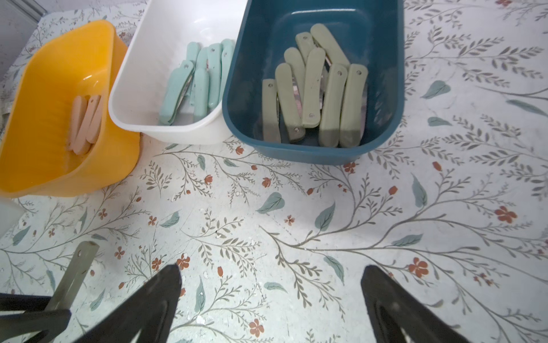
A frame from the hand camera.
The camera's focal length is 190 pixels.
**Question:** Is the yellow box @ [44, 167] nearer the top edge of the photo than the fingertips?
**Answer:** Yes.

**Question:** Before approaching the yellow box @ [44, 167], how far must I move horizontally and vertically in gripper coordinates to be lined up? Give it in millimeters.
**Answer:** 337mm to the left; 37mm down.

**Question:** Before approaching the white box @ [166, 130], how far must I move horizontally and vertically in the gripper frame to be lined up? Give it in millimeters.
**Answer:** 114mm to the left; 30mm up.

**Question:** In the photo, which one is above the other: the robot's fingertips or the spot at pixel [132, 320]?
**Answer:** The robot's fingertips.

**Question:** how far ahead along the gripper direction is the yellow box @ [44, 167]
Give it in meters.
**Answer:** ~0.188m.

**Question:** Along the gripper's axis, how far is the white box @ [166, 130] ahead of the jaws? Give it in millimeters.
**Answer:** ~136mm.

